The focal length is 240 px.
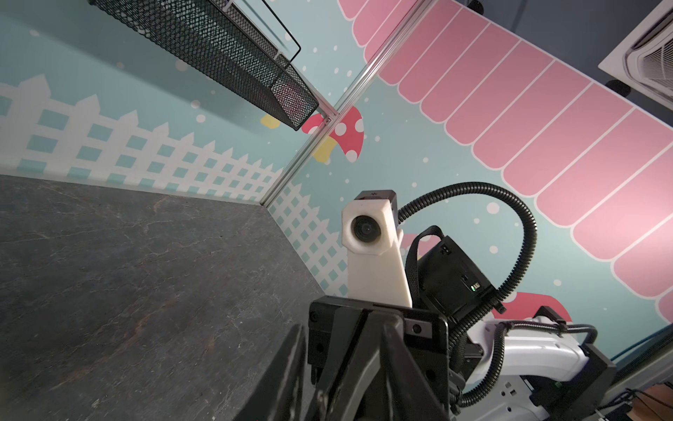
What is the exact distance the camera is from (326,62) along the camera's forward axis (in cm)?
71.2

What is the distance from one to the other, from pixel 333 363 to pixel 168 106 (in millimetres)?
604

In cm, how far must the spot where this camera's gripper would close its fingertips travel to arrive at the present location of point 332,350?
4.4

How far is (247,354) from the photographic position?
0.454 metres

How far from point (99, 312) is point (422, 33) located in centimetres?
102.7

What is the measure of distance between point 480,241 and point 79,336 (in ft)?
2.707

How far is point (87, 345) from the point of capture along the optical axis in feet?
1.010

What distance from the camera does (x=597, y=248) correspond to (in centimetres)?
56.6

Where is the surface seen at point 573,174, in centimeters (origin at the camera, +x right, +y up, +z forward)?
(58.7, 6.7, 59.3)

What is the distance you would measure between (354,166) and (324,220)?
0.216m

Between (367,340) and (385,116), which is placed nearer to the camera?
(367,340)

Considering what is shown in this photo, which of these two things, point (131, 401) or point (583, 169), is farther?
point (583, 169)

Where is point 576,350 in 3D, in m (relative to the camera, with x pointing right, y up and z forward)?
(0.301, -0.176, 0.300)

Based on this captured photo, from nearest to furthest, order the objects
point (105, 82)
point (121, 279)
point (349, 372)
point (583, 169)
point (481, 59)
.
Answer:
point (349, 372) < point (121, 279) < point (105, 82) < point (583, 169) < point (481, 59)

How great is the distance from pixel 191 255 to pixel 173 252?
0.037 m

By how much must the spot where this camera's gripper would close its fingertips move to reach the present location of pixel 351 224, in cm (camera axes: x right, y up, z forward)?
(0.8, 3.7, 6.9)

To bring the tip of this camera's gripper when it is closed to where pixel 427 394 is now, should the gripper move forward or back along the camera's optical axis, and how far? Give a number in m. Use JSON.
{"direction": "back", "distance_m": 0.032}

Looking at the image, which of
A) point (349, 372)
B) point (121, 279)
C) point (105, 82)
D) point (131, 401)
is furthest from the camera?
point (105, 82)

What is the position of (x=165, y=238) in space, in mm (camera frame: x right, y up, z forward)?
(-376, -69, 502)

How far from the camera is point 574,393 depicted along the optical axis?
301mm

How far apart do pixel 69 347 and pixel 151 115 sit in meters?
0.406

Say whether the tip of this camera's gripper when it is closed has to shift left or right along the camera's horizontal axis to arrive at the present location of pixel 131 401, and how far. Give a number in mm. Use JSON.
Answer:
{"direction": "left", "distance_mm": 268}

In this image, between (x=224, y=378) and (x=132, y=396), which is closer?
(x=132, y=396)

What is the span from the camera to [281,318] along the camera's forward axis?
0.580 meters

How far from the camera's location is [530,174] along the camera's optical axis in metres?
0.631

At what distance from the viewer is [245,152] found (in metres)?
0.742

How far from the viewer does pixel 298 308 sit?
2.137 ft
